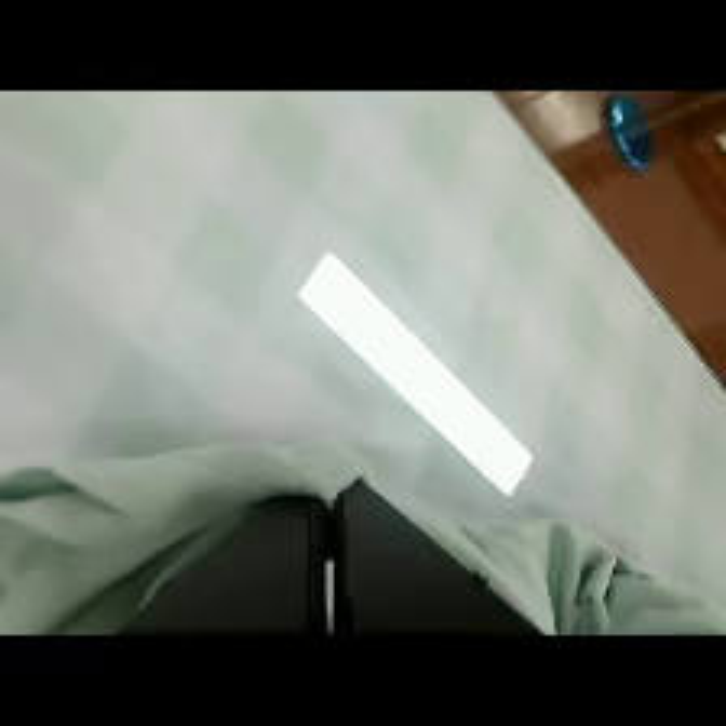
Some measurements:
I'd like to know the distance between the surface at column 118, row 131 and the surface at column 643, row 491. approx. 0.40 metres
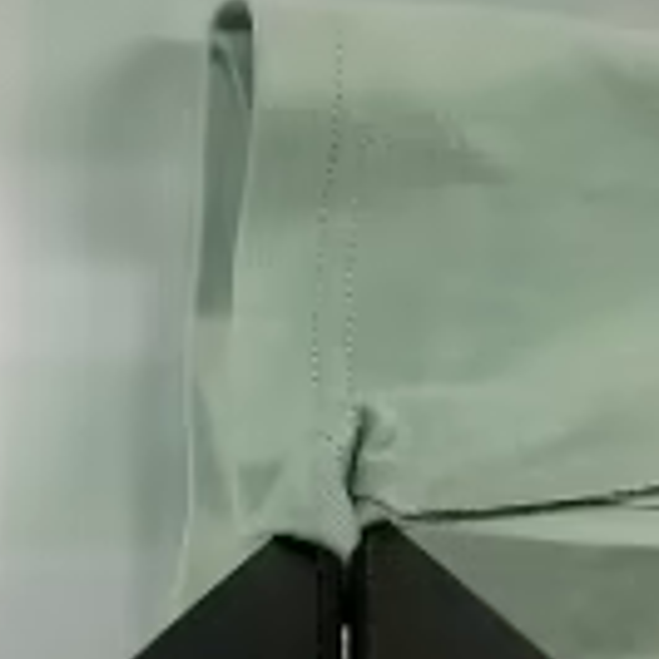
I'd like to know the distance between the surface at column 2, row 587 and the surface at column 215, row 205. approx. 0.09 metres
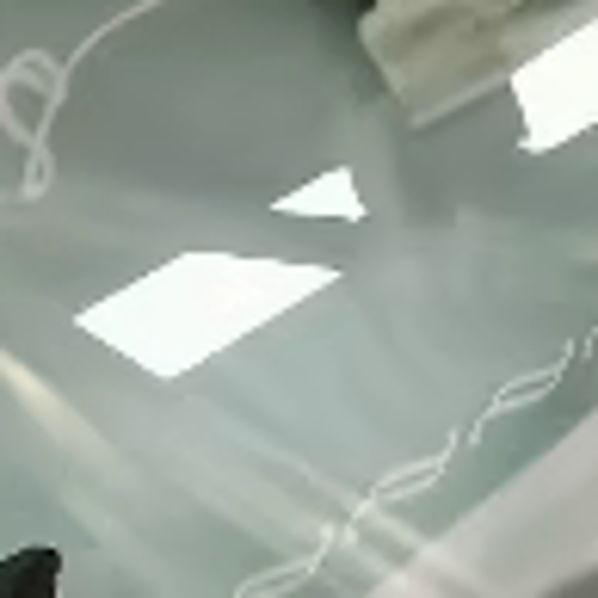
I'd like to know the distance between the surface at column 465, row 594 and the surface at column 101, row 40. approx. 0.16 metres
